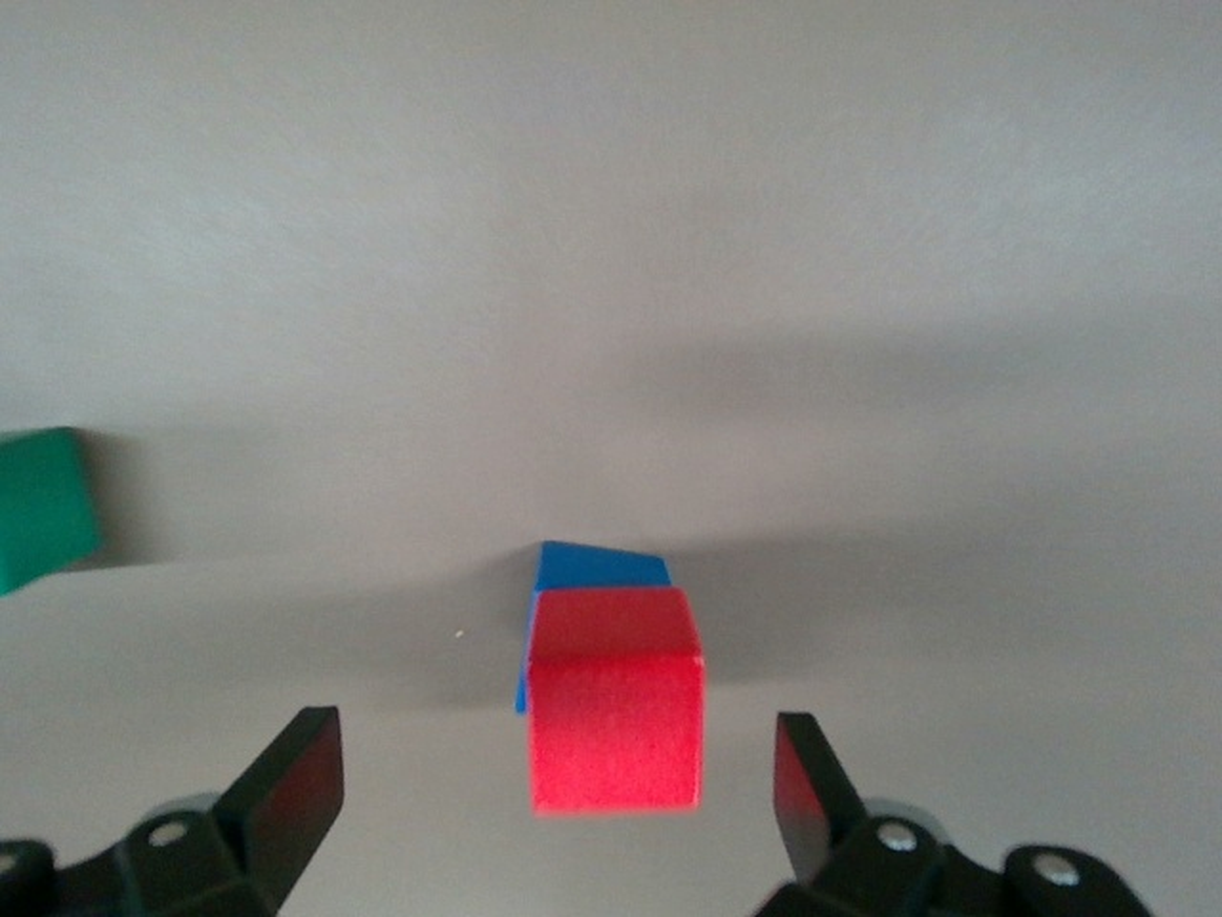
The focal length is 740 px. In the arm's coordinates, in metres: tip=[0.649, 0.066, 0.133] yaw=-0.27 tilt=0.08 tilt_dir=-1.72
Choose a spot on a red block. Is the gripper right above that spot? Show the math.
Red block: pixel (615, 726)
Where the gripper would land: (574, 640)
Gap right in the picture ≈ 0.012 m
Gap up in the picture ≈ -0.022 m
Picture right, in the arm's axes = (cos(yaw), sin(yaw)) = (cos(-0.27), sin(-0.27)) = (0.964, -0.267)
Picture up, in the arm's axes = (-sin(yaw), cos(yaw)) = (0.267, 0.964)
Move = gap right * picture right + gap up * picture up = 0.012 * (0.964, -0.267) + (-0.022) * (0.267, 0.964) = (0.006, -0.024) m
New position = tip + move = (0.649, 0.066) + (0.006, -0.024) = (0.655, 0.042) m
Distance to move = sqrt(0.006^2 + (-0.024)^2) = 0.025 m
Lined up (within 0.02 m)? 0.025 >= 0.02, so no
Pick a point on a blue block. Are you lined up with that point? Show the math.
Blue block: pixel (598, 568)
Where the gripper would land: (574, 640)
Gap right in the picture ≈ 0.007 m
Gap up in the picture ≈ -0.003 m
Picture right, in the arm's axes = (cos(yaw), sin(yaw)) = (cos(-0.27), sin(-0.27)) = (0.964, -0.267)
Picture up, in the arm's axes = (-sin(yaw), cos(yaw)) = (0.267, 0.964)
Move = gap right * picture right + gap up * picture up = 0.007 * (0.964, -0.267) + (-0.003) * (0.267, 0.964) = (0.006, -0.005) m
New position = tip + move = (0.649, 0.066) + (0.006, -0.005) = (0.655, 0.061) m
Distance to move = sqrt(0.006^2 + (-0.005)^2) = 0.008 m
Lined up (within 0.02 m)? 0.008 < 0.02, so yes
